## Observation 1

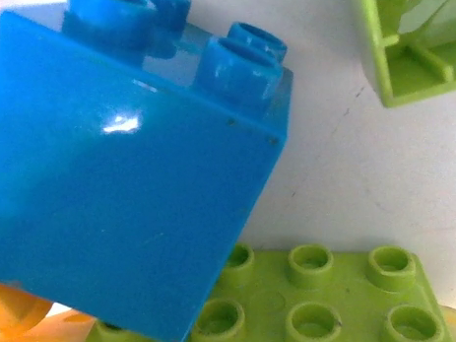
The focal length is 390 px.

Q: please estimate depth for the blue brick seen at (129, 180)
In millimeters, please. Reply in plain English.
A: Roughly 45 mm from the viewpoint.
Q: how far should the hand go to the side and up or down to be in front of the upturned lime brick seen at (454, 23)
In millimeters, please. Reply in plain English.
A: 28 mm to the right and 67 mm up in the tool frame.
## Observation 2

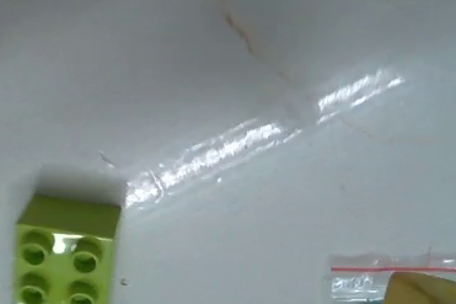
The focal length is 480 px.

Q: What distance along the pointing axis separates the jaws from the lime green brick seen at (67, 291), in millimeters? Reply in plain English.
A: Still 47 mm.
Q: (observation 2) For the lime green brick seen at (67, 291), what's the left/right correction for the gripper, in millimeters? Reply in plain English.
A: 31 mm to the left.
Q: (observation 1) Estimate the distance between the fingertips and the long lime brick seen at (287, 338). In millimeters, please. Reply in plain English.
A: 33 mm, roughly.
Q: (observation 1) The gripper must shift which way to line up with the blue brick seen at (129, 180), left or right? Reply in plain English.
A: I'm going with left.
